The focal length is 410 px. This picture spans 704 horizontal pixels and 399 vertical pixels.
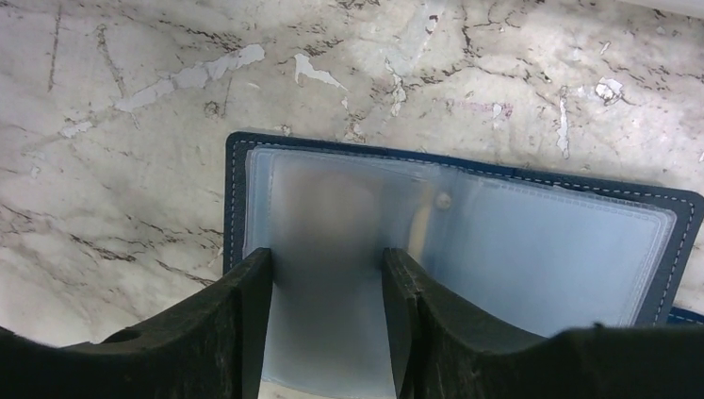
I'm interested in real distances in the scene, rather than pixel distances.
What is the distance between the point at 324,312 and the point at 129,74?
0.115 meters

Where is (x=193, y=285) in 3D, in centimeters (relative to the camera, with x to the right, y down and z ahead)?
(-6.8, 3.7, 17.3)

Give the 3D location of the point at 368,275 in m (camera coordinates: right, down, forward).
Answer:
(0.006, 0.028, 0.147)

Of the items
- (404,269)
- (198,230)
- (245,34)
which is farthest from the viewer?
(198,230)

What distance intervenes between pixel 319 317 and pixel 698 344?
0.130 m

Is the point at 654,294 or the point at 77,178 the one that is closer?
the point at 654,294

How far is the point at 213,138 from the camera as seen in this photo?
0.154 metres

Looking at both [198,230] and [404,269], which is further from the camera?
[198,230]

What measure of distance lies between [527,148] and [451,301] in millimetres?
72

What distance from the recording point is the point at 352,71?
0.462 ft

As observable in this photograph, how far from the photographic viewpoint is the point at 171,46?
147mm

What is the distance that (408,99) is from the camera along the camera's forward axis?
0.463 feet

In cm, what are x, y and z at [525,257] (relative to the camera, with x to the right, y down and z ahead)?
(5.7, 1.9, 13.3)

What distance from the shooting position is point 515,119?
138 millimetres

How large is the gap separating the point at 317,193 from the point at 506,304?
0.074m

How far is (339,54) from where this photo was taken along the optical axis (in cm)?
14.0

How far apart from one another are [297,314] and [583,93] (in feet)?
0.410

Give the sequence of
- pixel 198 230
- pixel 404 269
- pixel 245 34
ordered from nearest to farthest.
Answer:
pixel 404 269
pixel 245 34
pixel 198 230

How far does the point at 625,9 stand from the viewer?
12.6cm

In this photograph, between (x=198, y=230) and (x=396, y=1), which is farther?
(x=198, y=230)

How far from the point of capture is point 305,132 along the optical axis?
149 mm

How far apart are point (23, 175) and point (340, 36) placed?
0.146 m

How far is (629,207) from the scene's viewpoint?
12.5 centimetres
